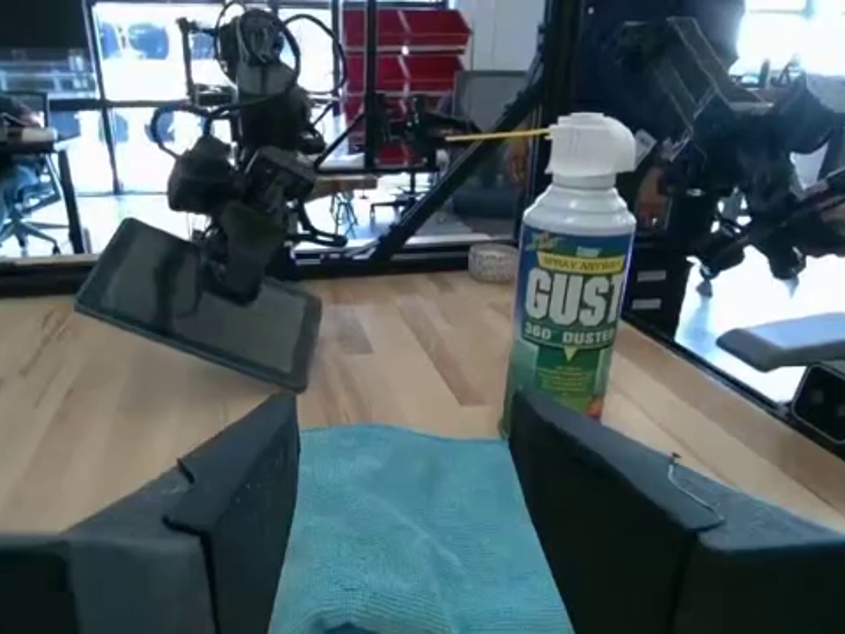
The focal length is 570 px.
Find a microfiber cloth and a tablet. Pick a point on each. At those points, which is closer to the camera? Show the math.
Microfiber cloth: at (412, 555), depth ≈ 29.2 cm
Tablet: at (141, 293), depth ≈ 48.2 cm
Compare the depths: 29.2 < 48.2
Closer: microfiber cloth
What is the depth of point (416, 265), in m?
0.76
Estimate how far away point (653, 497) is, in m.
0.07
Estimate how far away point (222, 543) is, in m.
0.06
